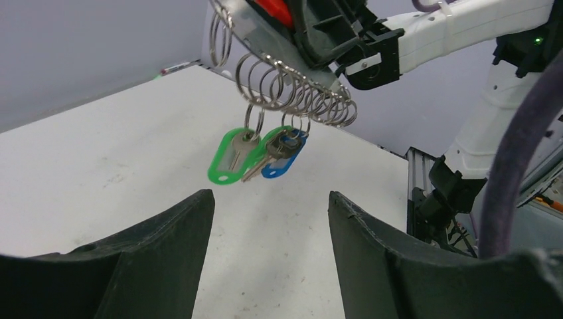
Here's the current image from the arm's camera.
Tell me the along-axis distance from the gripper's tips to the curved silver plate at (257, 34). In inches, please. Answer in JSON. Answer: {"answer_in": 1.6}
